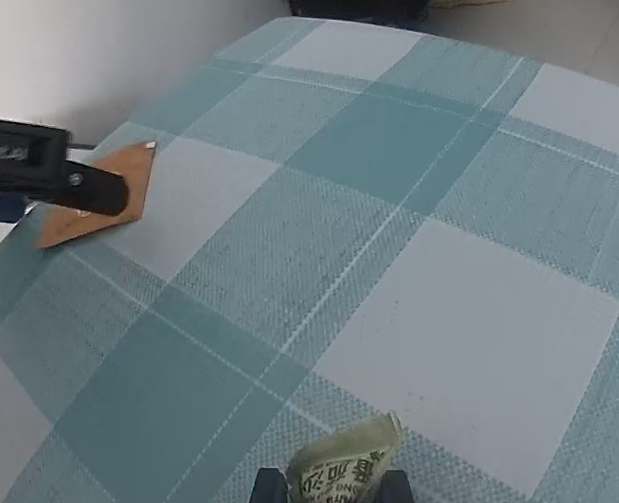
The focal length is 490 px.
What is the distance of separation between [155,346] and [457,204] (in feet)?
0.39

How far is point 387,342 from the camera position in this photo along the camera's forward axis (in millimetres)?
145

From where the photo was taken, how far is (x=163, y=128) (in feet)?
0.87

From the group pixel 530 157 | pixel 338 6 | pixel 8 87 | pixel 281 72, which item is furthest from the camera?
pixel 338 6

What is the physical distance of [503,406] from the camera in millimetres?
122

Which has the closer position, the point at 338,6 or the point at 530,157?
the point at 530,157

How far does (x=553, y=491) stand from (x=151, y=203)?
0.20 m

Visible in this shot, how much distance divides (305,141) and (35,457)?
0.565 feet

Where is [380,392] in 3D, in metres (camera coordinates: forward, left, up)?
(0.135, -0.020, -0.040)

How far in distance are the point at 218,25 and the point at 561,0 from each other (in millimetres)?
1040

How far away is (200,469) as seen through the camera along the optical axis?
13.2 cm

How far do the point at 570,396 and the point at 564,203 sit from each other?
0.251 feet

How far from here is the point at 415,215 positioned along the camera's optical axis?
0.576 ft

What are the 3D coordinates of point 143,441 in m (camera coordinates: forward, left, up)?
(0.143, 0.055, -0.059)

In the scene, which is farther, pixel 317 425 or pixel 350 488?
pixel 317 425

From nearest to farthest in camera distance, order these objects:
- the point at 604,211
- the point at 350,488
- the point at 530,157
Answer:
the point at 350,488 → the point at 604,211 → the point at 530,157

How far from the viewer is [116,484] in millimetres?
136

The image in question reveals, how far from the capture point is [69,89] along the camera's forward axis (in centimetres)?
84.8

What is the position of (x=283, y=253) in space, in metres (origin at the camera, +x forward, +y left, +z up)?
(0.179, 0.009, -0.001)

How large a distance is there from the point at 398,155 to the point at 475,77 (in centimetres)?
7.2

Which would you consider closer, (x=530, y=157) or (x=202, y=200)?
(x=530, y=157)

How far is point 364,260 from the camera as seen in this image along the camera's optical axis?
16.8 centimetres

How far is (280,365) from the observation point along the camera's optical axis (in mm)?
149
